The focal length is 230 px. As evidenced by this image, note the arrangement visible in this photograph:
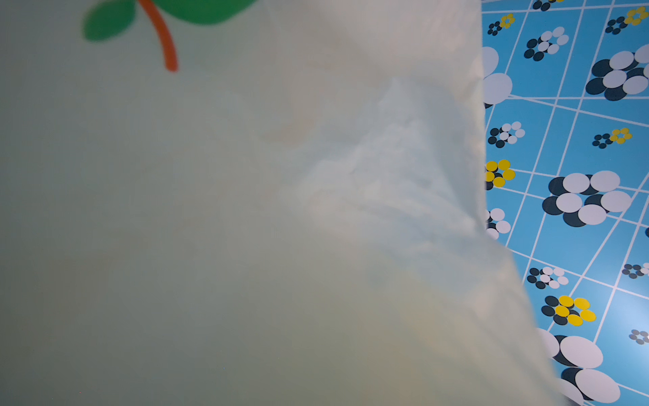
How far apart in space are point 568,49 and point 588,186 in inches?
12.31

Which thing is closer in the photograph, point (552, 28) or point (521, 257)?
point (552, 28)

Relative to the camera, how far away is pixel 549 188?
1.942 ft

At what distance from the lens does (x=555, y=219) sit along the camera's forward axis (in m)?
0.59

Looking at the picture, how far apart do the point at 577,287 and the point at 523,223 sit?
18.6 centimetres

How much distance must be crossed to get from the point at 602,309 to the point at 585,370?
0.17 meters

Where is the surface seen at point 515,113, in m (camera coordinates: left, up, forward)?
(-0.480, 0.192, 0.614)

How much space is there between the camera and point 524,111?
603mm

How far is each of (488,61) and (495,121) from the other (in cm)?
15.8

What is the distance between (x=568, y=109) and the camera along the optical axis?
55.6 centimetres

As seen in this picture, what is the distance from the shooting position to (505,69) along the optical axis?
614mm

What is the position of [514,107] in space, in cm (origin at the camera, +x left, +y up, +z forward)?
(-47.8, 20.8, 61.3)

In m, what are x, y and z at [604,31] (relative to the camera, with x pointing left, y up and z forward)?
(-0.602, 0.333, 0.508)

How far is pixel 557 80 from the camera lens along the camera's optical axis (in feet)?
1.84

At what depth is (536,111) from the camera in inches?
23.22

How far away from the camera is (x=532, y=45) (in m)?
0.58

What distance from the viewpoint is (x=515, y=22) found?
59.0 cm

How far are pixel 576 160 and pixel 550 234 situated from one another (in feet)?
0.61

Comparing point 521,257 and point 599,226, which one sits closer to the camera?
point 599,226

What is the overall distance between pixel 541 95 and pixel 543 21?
0.552 ft
